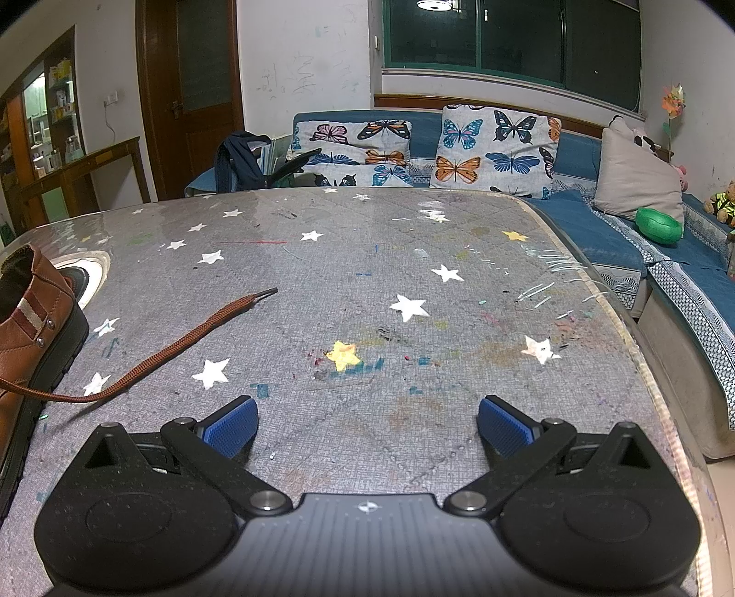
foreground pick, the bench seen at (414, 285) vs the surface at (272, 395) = The surface at (272, 395).
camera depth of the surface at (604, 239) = 105.5 cm.
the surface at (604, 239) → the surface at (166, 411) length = 140.5 cm.
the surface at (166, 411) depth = 15.1 cm.
